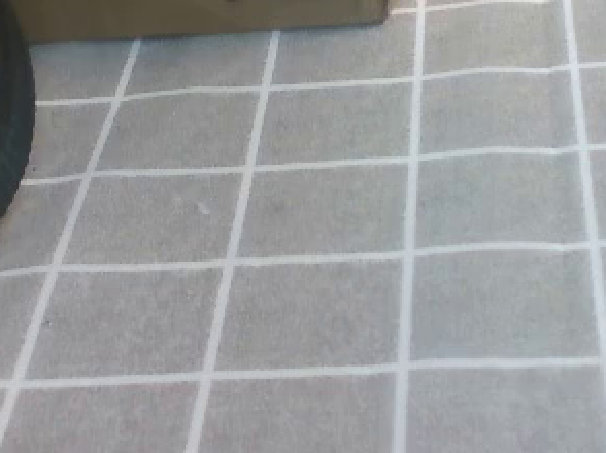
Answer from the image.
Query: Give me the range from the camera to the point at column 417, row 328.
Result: 30.5 centimeters
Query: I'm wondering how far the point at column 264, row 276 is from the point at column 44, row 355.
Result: 5.9 centimeters
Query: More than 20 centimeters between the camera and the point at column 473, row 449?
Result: yes
